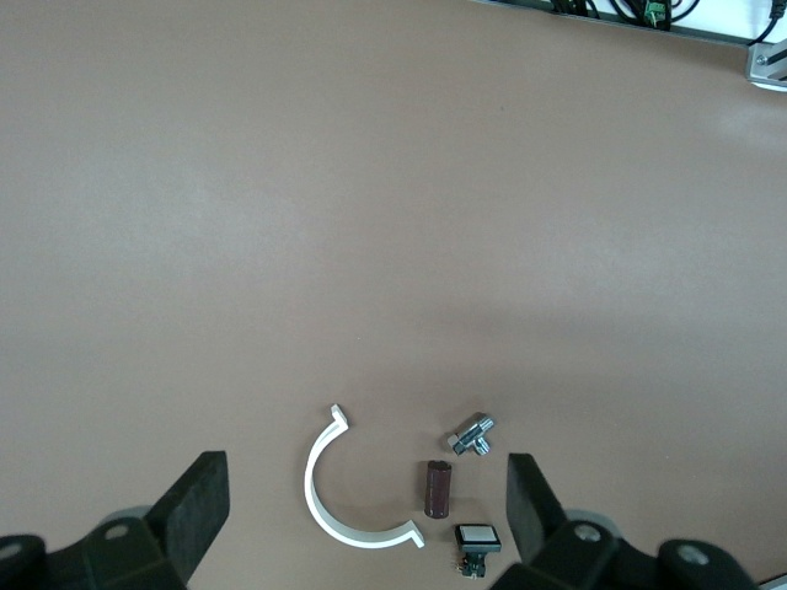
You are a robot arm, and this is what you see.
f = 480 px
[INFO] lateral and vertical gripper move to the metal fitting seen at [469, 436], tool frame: right by 9.5 centimeters, down by 13.5 centimeters
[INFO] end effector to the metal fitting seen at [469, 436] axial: 39.1 centimeters
